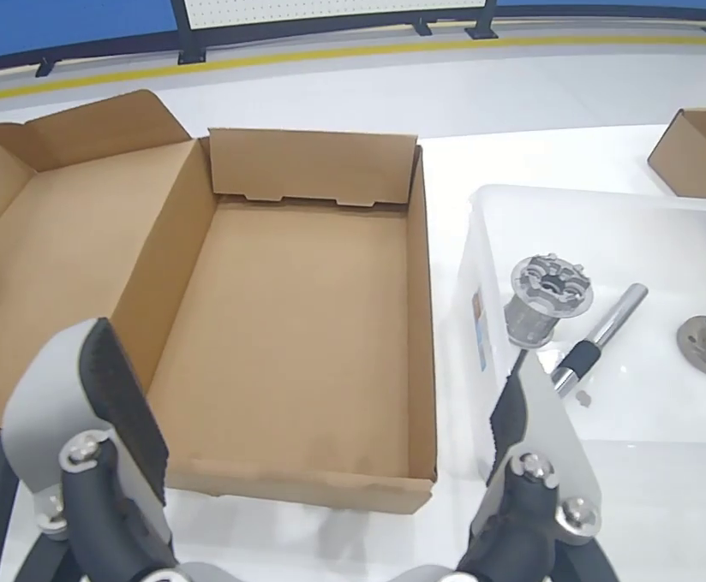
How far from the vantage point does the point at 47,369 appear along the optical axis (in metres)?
0.083

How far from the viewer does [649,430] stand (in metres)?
0.311

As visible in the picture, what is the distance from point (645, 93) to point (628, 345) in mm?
1808

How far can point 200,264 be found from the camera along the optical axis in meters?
0.384

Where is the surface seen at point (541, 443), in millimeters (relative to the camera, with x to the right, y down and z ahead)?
(42, 34, 94)

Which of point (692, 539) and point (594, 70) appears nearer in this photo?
point (692, 539)

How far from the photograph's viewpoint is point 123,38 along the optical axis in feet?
5.066

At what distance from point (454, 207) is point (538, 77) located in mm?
1604

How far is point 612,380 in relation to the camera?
0.335 m

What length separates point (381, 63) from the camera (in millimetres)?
1749

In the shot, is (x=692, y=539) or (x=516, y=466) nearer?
(x=516, y=466)

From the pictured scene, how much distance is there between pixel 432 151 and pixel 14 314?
1.500 feet

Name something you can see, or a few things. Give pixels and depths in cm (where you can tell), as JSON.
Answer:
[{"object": "clear plastic tray", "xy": [653, 203]}, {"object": "hub", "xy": [548, 295], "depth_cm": 31.5}]

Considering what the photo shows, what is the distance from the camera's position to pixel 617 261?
1.277ft

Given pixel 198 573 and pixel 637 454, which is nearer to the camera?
pixel 198 573

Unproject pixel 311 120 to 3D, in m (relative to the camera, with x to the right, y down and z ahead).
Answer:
(-0.146, -0.591, 1.476)

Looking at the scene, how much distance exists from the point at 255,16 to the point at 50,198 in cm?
160.4

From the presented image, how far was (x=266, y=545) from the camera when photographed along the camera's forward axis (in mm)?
240
